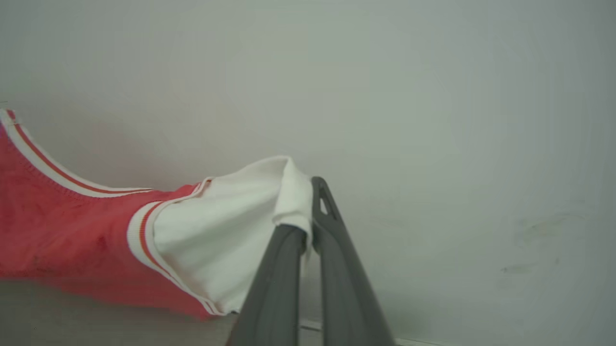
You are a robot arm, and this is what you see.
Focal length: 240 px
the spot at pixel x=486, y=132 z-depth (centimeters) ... 25.7
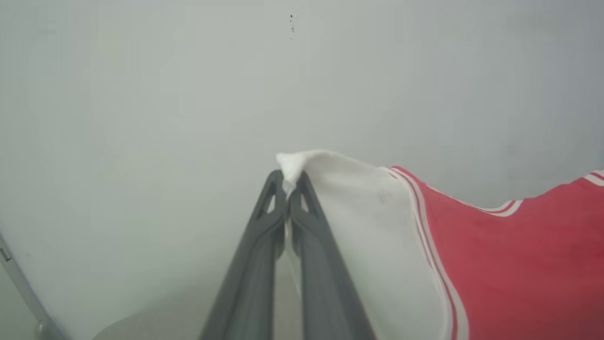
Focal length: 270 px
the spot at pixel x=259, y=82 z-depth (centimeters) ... 58.9
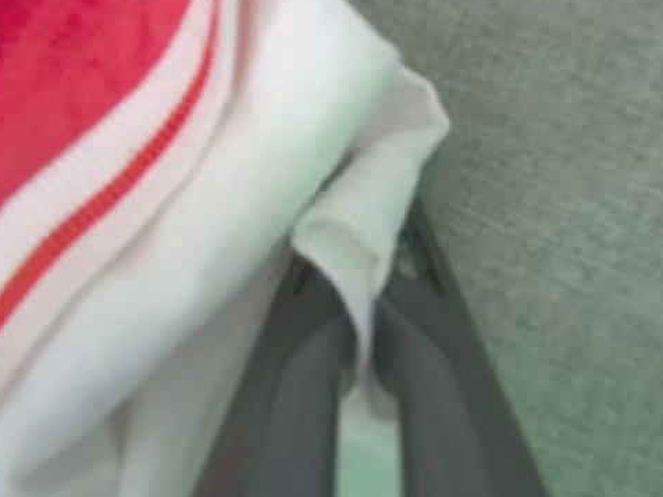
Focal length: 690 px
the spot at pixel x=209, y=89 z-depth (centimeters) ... 6.8
